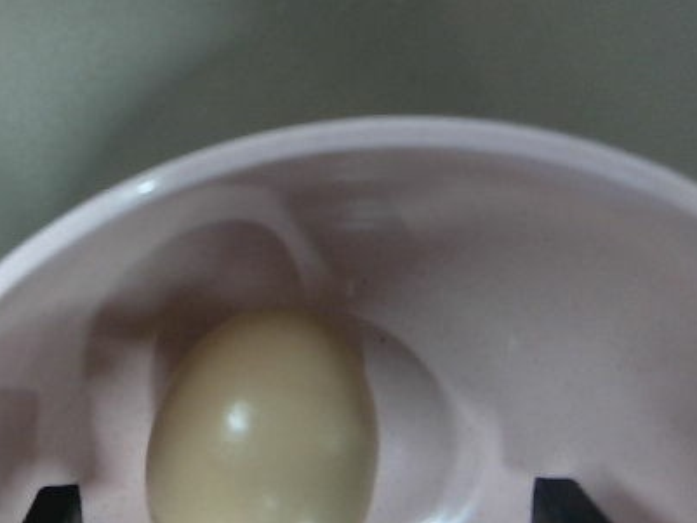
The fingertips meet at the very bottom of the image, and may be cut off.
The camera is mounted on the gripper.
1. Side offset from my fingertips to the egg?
Maybe 8 millimetres left.
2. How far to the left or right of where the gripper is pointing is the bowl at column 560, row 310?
50 millimetres right to line up with the bowl.
